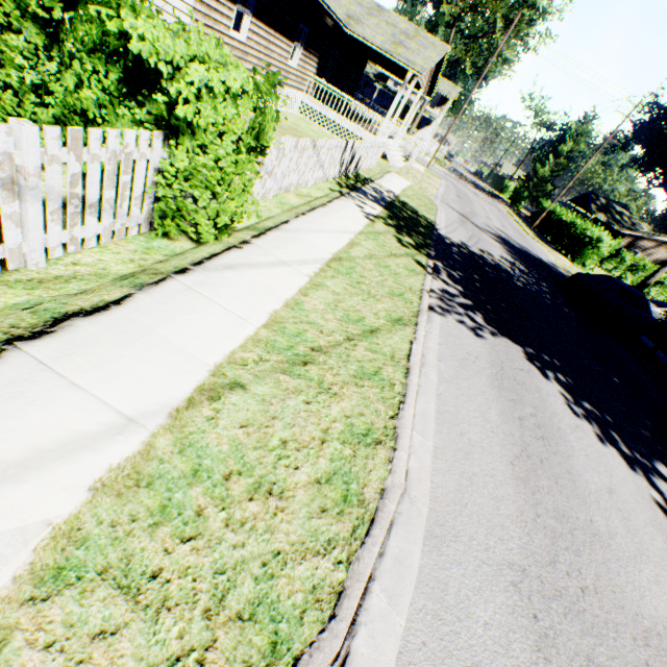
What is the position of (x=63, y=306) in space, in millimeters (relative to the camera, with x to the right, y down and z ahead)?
(-2357, -232, 2906)

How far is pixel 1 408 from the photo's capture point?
215 cm

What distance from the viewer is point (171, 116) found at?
367 centimetres

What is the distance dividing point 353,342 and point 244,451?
2.26 metres

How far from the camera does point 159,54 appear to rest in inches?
124

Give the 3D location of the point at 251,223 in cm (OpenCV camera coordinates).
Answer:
(-149, -200, 606)

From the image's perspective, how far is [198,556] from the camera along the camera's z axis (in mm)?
2051

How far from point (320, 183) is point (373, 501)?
31.6 ft

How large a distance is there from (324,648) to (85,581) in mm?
1401

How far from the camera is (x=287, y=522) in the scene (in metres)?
2.43

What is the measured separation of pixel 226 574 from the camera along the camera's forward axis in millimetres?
2045

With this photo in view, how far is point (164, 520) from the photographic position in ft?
6.90

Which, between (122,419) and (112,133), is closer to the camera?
(122,419)

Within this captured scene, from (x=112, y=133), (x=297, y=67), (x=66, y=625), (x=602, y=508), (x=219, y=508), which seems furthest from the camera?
(x=297, y=67)

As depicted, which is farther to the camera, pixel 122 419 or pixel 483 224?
pixel 483 224

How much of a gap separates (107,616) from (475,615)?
259cm

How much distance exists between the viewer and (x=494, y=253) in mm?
15086

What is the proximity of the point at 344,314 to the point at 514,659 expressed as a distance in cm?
388

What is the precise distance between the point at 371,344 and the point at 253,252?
7.48 feet

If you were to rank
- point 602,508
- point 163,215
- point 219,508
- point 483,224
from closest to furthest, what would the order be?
1. point 219,508
2. point 163,215
3. point 602,508
4. point 483,224

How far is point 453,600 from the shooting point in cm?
265

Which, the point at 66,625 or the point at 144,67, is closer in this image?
the point at 66,625

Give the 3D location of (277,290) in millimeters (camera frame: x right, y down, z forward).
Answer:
(-777, -603, 4648)
